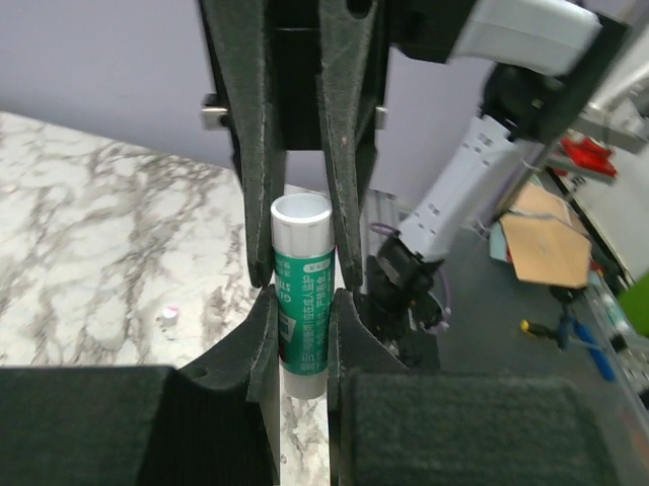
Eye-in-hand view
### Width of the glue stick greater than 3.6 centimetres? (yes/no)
No.

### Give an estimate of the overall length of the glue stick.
Roughly 6.9 centimetres.

